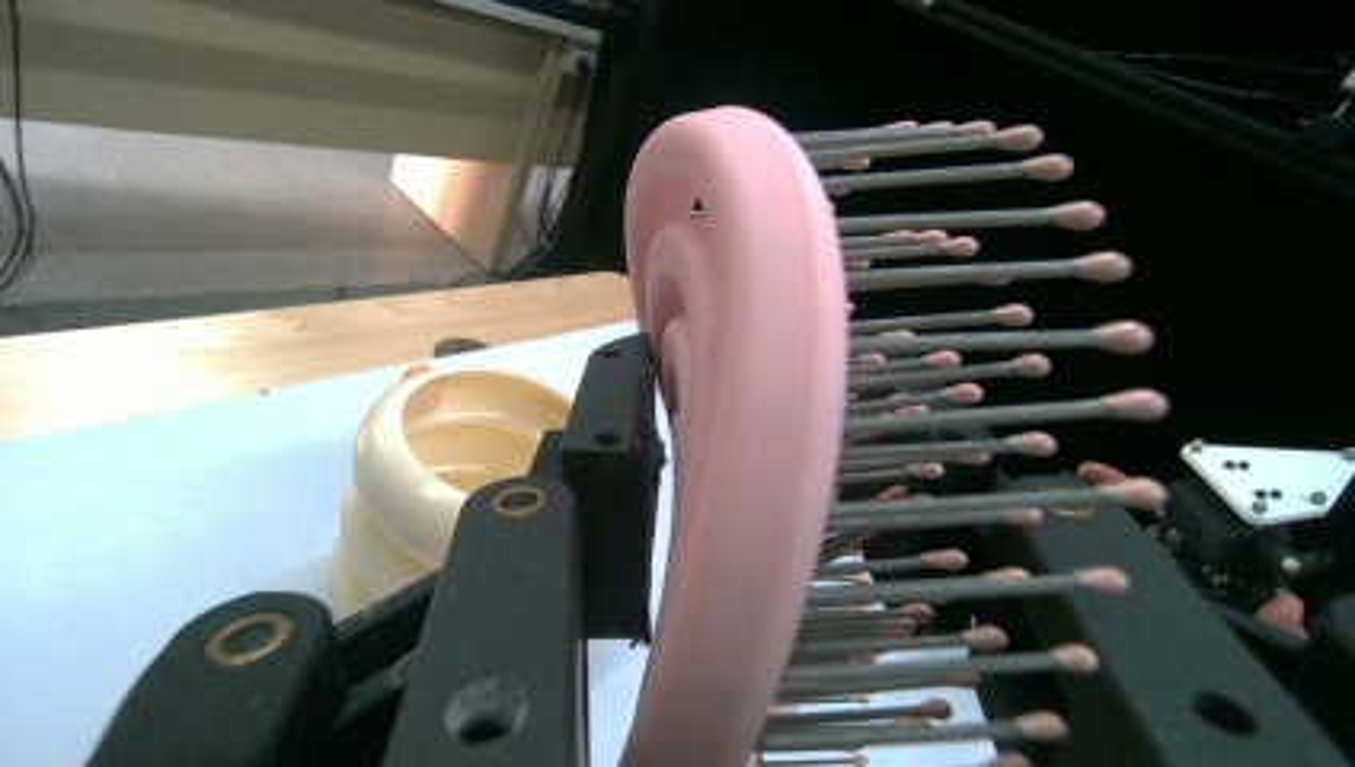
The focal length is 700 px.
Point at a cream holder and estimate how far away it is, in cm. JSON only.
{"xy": [458, 423], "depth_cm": 30.4}
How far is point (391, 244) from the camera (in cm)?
189.7
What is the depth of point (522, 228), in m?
1.909
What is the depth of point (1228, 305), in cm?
93.9
